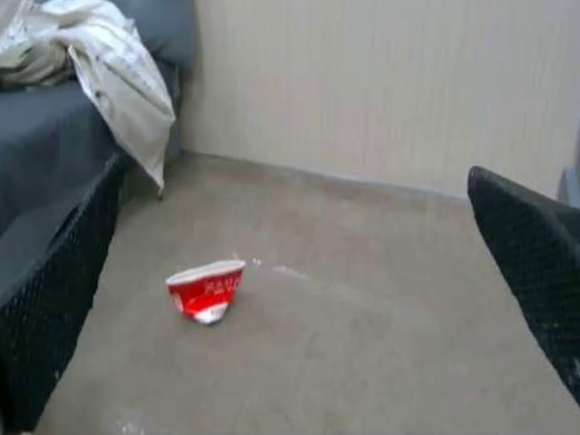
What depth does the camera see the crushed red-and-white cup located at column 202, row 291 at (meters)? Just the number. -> 0.822
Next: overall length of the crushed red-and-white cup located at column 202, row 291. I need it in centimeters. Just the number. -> 13.2
